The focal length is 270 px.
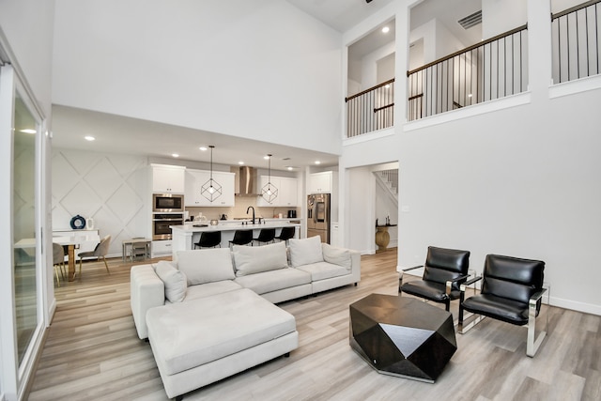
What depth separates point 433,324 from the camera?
2.21 meters

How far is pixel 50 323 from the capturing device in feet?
9.77

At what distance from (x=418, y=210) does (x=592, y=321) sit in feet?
8.47

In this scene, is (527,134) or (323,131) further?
(323,131)

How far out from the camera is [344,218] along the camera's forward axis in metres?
6.58

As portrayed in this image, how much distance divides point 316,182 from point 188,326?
6.45 metres

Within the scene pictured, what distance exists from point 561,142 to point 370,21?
451 centimetres

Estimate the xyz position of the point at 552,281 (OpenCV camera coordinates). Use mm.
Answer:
(3420, 1095, 3600)

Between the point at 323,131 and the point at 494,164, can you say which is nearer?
the point at 494,164

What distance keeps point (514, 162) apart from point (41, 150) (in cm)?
604

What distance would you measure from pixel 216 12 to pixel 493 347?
6.07 meters

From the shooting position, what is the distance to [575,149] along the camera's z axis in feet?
11.3

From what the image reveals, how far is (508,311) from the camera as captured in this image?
8.33ft

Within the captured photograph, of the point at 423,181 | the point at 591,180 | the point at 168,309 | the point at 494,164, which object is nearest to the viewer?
the point at 168,309

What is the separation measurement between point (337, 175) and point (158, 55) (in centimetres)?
531

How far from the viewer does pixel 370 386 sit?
6.63ft

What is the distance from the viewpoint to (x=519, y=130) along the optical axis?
390 cm

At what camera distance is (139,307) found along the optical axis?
2.56m

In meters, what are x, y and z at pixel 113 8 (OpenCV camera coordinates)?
(-2.59, -2.65, 3.67)

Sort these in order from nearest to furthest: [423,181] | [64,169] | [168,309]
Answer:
[168,309] < [423,181] < [64,169]

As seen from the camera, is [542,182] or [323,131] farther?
[323,131]

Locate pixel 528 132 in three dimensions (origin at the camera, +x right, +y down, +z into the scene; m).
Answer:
(3.28, -0.97, 3.82)

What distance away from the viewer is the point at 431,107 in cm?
580
